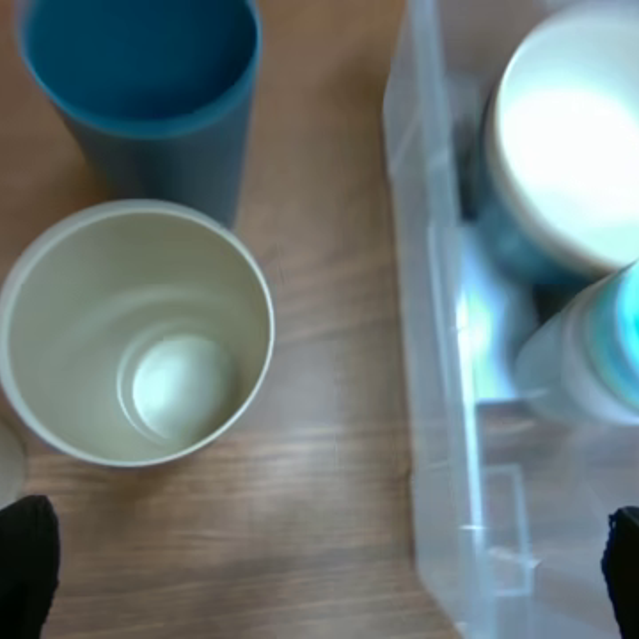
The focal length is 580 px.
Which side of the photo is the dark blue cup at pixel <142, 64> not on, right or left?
right
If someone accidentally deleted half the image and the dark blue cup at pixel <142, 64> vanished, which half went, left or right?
left
